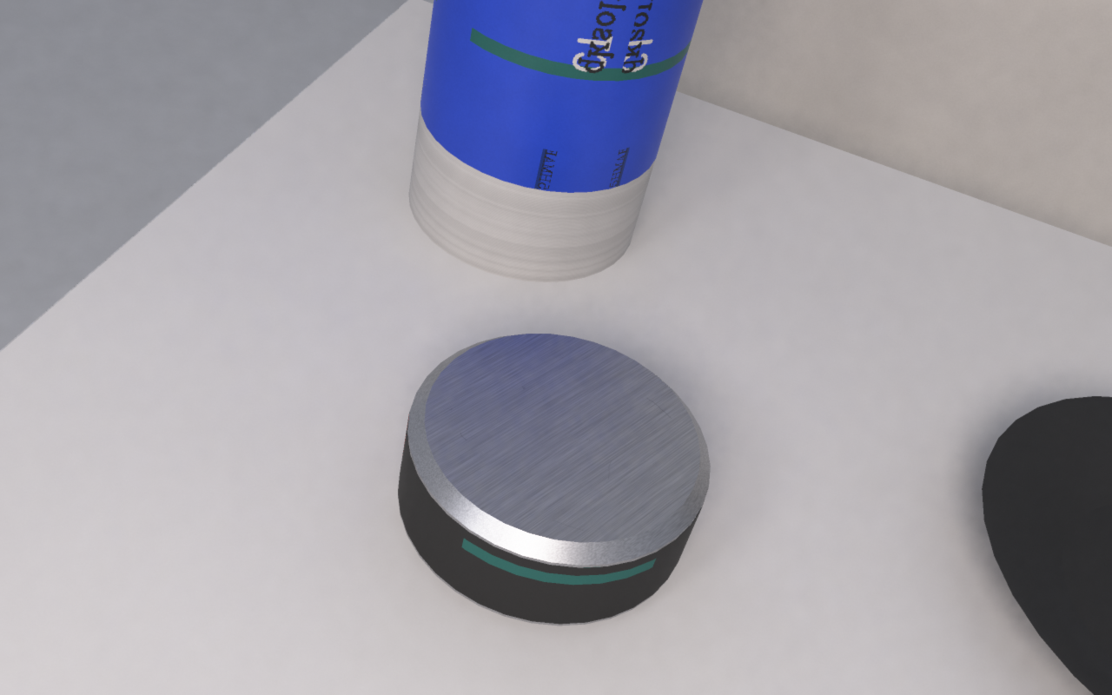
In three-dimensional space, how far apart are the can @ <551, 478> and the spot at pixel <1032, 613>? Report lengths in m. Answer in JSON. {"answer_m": 0.140}
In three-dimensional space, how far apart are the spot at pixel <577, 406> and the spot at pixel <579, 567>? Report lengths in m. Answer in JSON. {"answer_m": 0.052}
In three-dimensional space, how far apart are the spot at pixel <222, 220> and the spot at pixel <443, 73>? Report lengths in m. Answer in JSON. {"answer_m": 0.096}
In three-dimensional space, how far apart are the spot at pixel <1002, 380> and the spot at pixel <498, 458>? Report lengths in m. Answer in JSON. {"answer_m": 0.218}
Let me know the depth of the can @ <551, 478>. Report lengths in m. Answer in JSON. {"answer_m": 0.305}
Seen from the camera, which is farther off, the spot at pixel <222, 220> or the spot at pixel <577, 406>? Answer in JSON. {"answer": "spot at pixel <222, 220>"}
